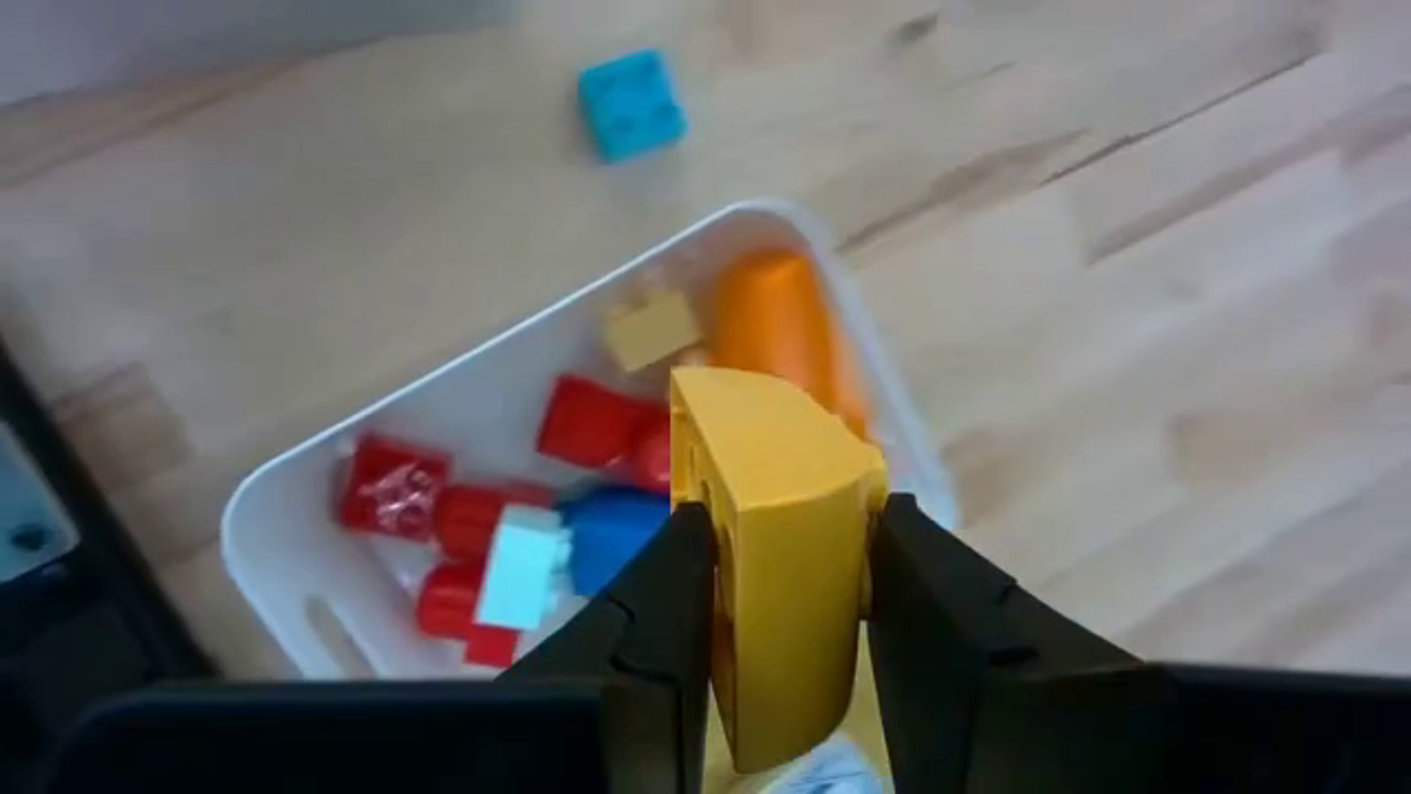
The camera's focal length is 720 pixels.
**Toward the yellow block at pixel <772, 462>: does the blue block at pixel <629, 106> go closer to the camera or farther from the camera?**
closer

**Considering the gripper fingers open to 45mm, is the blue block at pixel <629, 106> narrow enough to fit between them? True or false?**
true

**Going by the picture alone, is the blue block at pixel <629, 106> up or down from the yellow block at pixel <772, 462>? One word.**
up

